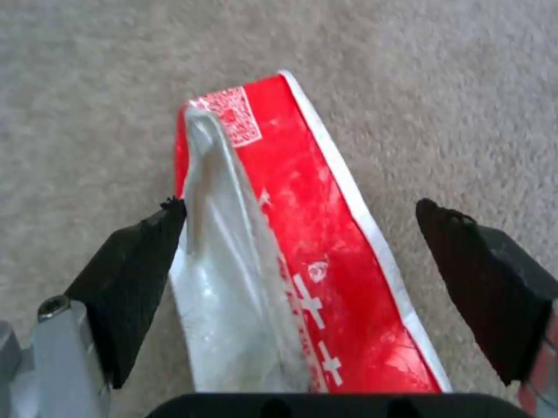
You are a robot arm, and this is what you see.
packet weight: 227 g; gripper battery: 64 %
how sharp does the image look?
a bit soft and blurry
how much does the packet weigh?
the packet weighs 227 g.
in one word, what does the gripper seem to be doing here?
grasping
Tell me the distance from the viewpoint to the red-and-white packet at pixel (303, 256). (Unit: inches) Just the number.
4.9
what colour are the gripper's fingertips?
the gripper's fingertips are black.
